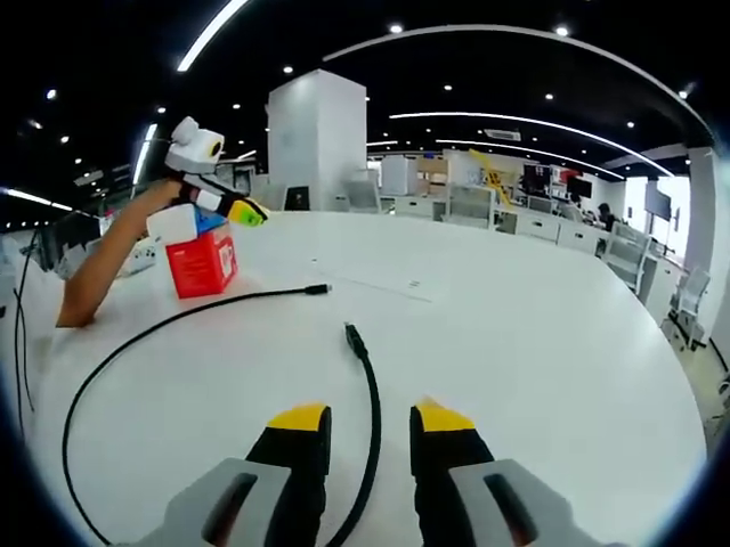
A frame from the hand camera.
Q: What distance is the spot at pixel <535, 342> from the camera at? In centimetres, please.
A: 20.8 centimetres
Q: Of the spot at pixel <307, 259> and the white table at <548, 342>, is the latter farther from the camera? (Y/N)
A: N
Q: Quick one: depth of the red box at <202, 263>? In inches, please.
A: 11.6 inches
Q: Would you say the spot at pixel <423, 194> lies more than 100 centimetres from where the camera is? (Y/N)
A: Y
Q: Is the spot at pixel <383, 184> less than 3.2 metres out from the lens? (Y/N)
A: Y
